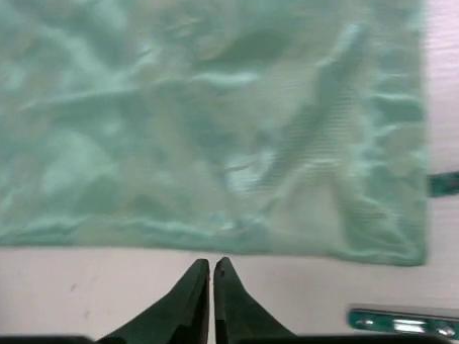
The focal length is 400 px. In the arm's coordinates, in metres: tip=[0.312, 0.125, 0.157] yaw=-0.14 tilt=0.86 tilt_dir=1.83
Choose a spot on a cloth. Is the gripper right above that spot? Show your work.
Cloth: pixel (225, 109)
Spot straight below the gripper: (295, 225)
Offset right in the image ≈ -0.047 m
Offset up in the image ≈ 0.076 m
Image right, in the arm's axes = (cos(yaw), sin(yaw)) = (cos(-0.14), sin(-0.14)) = (0.990, -0.140)
Image up, in the arm's axes = (-sin(yaw), cos(yaw)) = (0.140, 0.990)
Move = offset right × image right + offset up × image up = -0.047 × (0.990, -0.140) + 0.076 × (0.140, 0.990) = (-0.036, 0.082) m
Goal = tip + move = (0.312, 0.125) + (-0.036, 0.082) = (0.276, 0.207) m
Length of the move = √((-0.036)² + 0.082²) = 0.090 m
Lined up (within 0.02 m)? 0.090 ≥ 0.02, so no
